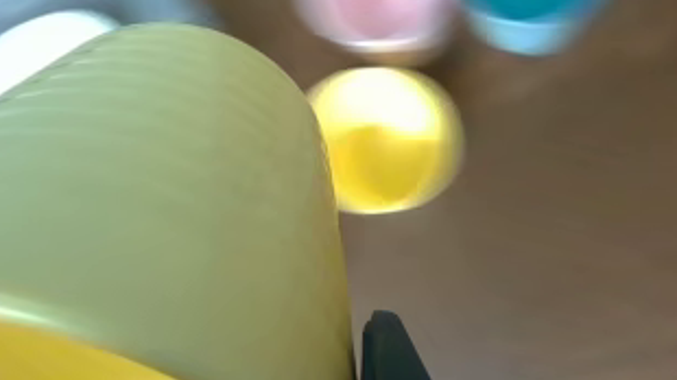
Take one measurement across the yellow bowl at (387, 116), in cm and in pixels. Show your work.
True size: about 7.4 cm
Opposite edges: (373, 68), (410, 205)
Size in the image = sqrt((410 - 373)^2 + (205 - 68)^2) = 142 px
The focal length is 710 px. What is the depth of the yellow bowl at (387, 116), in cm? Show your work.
Depth = focal length * true size / size in the image = 710 * 7.4 / 142 = 37.0 cm
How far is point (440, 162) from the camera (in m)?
0.354
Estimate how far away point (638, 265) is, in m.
0.397
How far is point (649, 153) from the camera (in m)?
0.408
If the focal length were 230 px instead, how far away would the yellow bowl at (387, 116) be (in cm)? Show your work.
Depth = focal length * true size / size in the image = 230 * 7.4 / 142 = 12.0 cm
